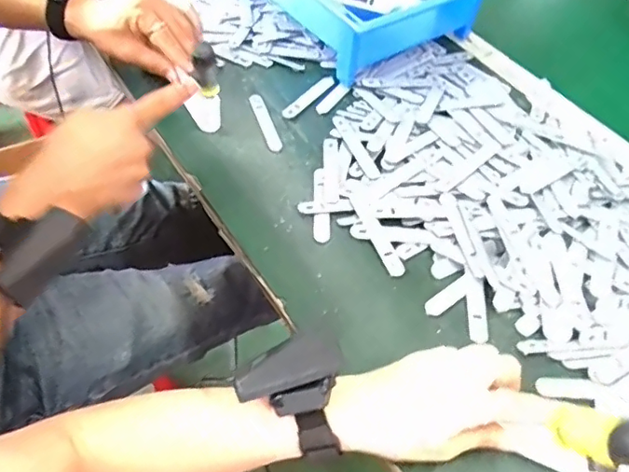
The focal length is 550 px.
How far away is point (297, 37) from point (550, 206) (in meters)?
0.38

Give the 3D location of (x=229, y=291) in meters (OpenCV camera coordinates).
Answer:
(-0.115, 0.075, 0.743)

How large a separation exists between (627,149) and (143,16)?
21.52 inches

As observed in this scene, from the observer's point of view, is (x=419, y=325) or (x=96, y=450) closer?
(x=96, y=450)

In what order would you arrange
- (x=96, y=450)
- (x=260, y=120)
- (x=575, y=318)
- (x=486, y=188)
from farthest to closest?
(x=260, y=120) > (x=486, y=188) > (x=575, y=318) > (x=96, y=450)

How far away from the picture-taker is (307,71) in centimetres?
68.3

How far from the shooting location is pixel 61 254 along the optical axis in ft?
1.25

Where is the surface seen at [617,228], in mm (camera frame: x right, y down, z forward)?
(281, -7, 526)

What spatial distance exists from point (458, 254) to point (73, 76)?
0.98 m

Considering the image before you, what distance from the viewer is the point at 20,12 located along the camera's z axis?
59.9 cm

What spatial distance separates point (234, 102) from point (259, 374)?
0.38m

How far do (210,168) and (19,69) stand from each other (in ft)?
2.37

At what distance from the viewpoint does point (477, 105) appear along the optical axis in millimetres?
648

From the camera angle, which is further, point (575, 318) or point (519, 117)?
point (519, 117)

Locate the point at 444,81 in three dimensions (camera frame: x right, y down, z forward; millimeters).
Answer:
(158, -189, 683)

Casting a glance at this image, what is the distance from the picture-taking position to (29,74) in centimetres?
107.0

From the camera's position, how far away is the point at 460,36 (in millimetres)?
741

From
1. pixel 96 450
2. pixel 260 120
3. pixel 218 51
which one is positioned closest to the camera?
pixel 96 450

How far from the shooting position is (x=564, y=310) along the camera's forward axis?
0.47m

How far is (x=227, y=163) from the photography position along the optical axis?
574 mm

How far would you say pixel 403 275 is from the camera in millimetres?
497

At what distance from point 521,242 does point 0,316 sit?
426mm

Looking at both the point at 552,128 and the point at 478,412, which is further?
the point at 552,128
